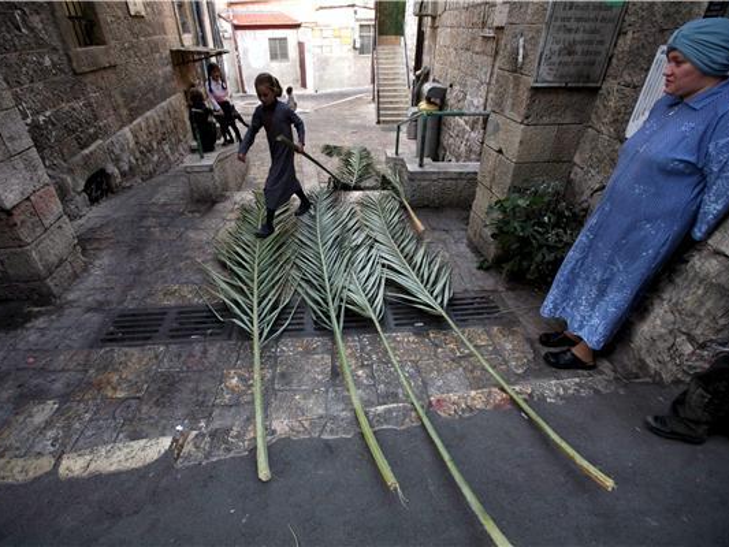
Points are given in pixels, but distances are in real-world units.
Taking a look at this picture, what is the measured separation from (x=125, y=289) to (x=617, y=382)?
384cm

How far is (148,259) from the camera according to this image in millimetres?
3613

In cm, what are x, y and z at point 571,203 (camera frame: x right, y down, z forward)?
(176, -60, 320)

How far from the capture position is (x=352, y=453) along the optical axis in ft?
6.07

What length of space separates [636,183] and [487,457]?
5.27 feet

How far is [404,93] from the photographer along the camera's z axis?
41.3 feet

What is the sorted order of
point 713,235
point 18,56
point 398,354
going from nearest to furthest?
point 713,235, point 398,354, point 18,56

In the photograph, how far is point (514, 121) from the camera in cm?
313

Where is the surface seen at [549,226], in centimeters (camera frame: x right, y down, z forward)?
(146, -38, 297)

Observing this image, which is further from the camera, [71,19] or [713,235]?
[71,19]

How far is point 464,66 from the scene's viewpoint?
263 inches

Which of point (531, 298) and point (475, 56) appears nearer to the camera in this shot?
point (531, 298)

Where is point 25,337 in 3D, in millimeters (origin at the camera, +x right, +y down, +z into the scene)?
(-2543, 476, 2638)

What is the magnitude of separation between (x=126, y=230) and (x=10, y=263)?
1.40m

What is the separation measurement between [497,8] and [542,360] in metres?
4.96

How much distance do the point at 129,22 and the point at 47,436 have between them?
7.41 meters

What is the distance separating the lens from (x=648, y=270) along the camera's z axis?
2.09 metres

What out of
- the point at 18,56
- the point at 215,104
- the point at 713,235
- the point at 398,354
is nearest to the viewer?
the point at 713,235

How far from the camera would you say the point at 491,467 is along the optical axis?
5.87ft

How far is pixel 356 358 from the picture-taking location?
2531mm

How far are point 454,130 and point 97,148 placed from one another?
6023 millimetres

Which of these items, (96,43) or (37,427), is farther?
(96,43)

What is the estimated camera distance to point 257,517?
1563 millimetres
